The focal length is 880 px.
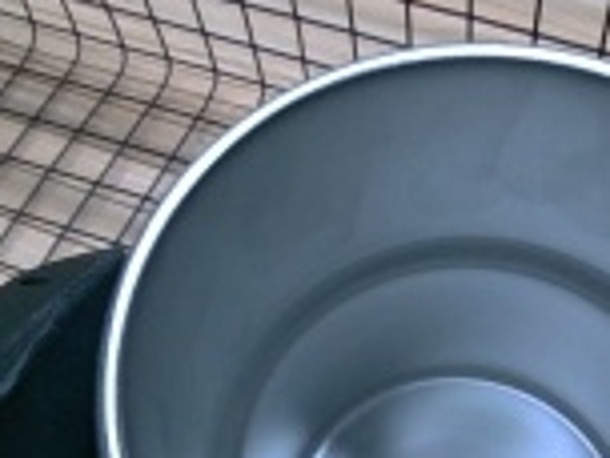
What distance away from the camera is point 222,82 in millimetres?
225

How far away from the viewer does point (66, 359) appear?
77 millimetres

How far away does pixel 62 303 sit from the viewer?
7.8 cm

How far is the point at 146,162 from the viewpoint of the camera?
214 millimetres

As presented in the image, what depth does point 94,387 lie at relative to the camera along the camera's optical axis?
0.267 ft

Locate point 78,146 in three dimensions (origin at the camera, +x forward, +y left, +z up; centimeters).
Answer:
(22.0, 5.3, 1.9)

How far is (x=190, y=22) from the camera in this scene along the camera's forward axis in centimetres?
23.8

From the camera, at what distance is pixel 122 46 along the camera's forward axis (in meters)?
0.229

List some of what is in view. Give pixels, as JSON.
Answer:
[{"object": "steel cup", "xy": [487, 447]}]

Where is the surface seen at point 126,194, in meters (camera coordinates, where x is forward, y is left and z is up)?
(0.209, 0.040, 0.008)

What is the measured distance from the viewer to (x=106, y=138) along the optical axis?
21.8 centimetres
